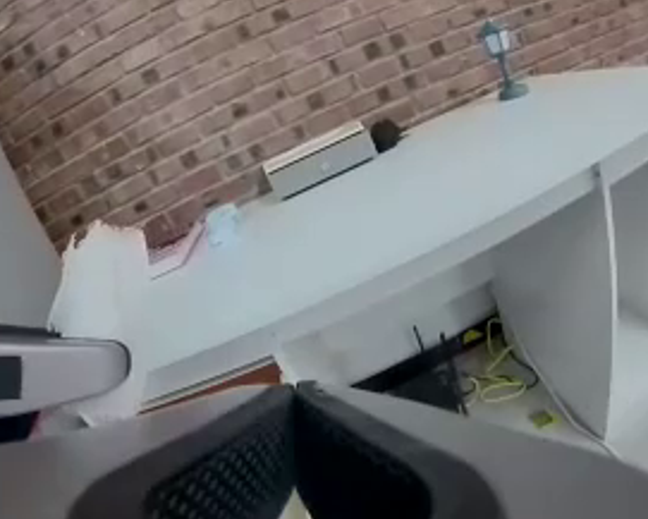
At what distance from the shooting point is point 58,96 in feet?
2.407

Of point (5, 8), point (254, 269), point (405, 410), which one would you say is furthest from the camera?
point (5, 8)

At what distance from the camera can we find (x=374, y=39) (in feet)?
2.736

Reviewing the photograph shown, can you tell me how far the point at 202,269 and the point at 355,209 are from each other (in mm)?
273

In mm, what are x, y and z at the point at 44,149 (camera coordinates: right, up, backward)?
(-745, 277, -774)

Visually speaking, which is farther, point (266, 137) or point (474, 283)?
point (474, 283)

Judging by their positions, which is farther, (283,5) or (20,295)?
(283,5)

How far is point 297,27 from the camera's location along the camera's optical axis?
790mm

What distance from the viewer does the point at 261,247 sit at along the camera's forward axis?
571 millimetres

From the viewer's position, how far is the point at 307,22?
0.789 metres

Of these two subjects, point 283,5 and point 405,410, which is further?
point 283,5

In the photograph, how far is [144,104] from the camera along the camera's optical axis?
2.587ft

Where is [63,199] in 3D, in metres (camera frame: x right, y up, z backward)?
(-0.707, 0.147, -0.832)

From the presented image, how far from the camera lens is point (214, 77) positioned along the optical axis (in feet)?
2.619

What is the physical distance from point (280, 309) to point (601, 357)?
65.7 cm

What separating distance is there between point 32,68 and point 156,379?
89.7 centimetres

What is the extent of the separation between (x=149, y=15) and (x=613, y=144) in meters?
0.978

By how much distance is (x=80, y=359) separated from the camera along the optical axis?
14.3cm

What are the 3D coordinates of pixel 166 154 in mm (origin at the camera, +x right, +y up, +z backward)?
(-403, 264, -845)

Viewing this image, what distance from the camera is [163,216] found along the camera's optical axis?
2.960 ft

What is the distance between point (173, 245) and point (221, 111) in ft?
1.230

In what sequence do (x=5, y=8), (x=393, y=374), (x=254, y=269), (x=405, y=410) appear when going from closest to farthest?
1. (x=405, y=410)
2. (x=254, y=269)
3. (x=5, y=8)
4. (x=393, y=374)

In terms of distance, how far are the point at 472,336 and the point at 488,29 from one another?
89.5 cm
